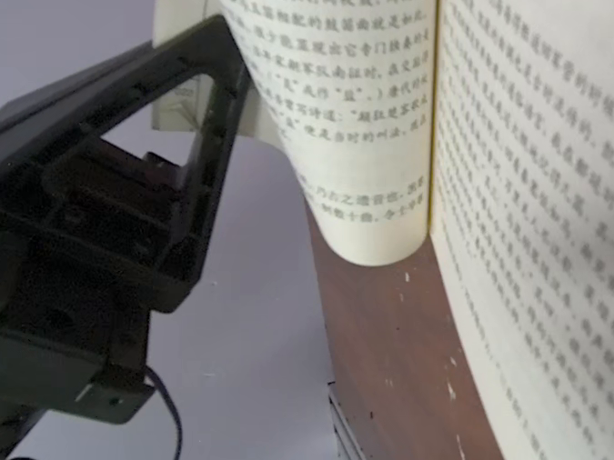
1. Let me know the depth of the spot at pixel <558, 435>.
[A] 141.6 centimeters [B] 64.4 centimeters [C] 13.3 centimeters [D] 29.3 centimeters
C
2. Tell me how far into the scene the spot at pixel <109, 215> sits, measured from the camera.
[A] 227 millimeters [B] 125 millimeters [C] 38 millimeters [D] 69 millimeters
A
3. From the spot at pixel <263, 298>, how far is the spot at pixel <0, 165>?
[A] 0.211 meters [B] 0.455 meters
B
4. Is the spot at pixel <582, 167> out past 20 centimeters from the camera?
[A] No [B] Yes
A
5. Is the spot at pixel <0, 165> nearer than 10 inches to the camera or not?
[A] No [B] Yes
B
